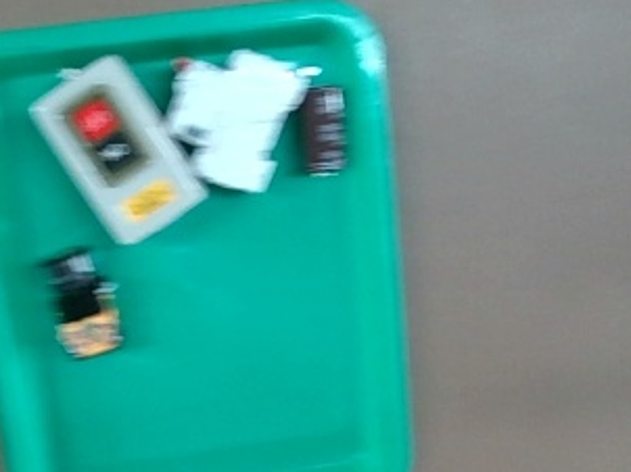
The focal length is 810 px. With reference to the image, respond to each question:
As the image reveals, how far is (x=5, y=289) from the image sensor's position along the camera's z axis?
1.592 feet

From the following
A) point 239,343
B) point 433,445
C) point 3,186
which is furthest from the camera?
point 433,445

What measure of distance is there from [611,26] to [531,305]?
187 millimetres

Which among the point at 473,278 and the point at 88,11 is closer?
the point at 88,11

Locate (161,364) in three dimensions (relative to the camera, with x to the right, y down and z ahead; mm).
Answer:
(-103, 86, 529)

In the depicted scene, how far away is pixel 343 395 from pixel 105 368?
0.537 ft

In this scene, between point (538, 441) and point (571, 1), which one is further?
point (538, 441)

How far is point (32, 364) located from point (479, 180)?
12.51 inches

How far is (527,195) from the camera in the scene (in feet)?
1.853

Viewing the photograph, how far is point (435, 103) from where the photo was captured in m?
0.545

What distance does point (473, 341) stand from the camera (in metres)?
0.571

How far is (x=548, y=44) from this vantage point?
55.4cm

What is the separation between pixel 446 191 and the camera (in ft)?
1.816

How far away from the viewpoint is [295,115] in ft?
1.717

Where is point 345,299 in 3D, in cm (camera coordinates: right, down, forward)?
(1.9, 4.3, 54.6)

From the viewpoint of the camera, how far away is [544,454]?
0.592 meters

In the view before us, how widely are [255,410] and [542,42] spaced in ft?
0.996

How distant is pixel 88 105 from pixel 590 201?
337 millimetres

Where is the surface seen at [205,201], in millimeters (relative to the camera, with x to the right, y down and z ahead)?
(-71, -21, 521)

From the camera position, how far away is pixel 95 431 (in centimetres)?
52.6

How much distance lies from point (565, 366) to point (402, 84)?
0.752ft

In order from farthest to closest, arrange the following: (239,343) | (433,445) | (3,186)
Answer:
(433,445) > (239,343) > (3,186)

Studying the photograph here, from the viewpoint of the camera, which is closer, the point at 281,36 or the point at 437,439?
the point at 281,36
